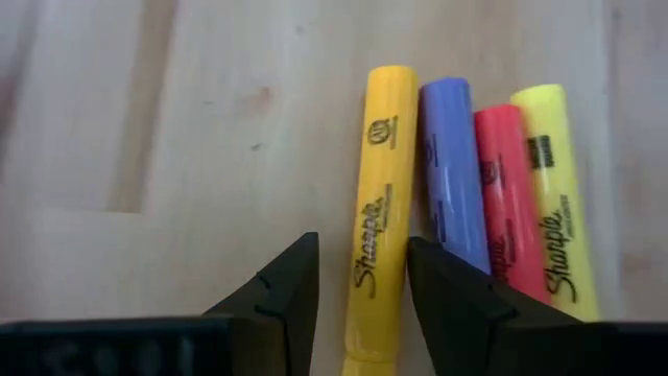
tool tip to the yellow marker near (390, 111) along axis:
0.7 in
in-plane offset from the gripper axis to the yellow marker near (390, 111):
0.3 in to the right, 1.7 in up
